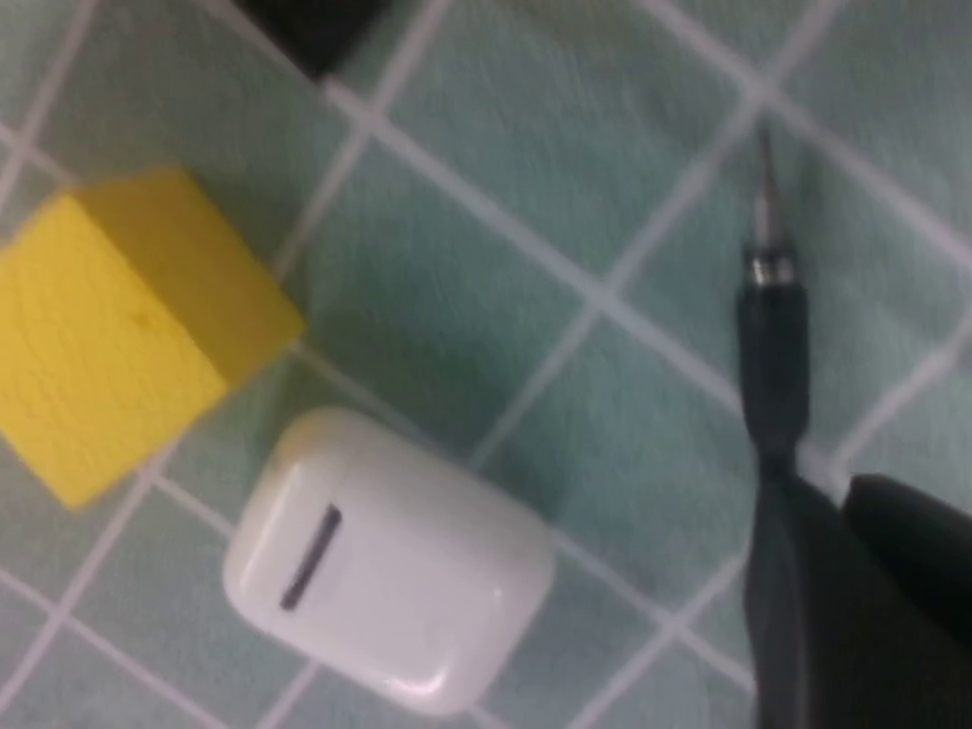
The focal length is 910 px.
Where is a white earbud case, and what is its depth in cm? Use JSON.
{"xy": [388, 555], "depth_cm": 17.1}
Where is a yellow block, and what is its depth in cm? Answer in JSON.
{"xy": [129, 325], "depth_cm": 15.5}
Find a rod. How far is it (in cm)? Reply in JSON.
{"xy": [770, 350], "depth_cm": 17.1}
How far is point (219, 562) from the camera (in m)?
0.207
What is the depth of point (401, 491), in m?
0.171
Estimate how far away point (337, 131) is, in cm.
18.3
